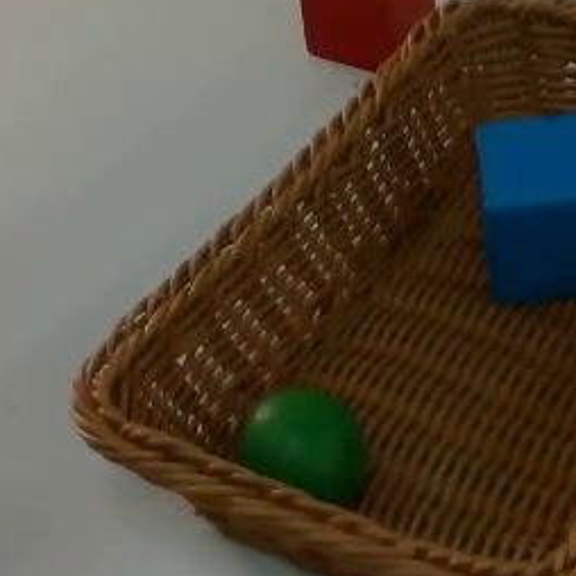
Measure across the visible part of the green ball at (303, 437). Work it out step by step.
Actual span ≈ 4.3 cm
Endpoints: (249, 414), (368, 465)
Span in pixels = √((368 - 249)² + (465 - 414)²) = 129 px
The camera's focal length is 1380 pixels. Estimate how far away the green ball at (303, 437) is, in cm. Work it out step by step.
Distance from the camera = focal length · actual span / span in pixels = 1380 · 4.3 / 129 = 46.0 cm
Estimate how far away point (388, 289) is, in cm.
54.8
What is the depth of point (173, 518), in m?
0.488
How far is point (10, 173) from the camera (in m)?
0.619
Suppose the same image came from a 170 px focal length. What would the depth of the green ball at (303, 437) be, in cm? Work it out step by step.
Distance from the camera = focal length · actual span / span in pixels = 170 · 4.3 / 129 = 5.7 cm
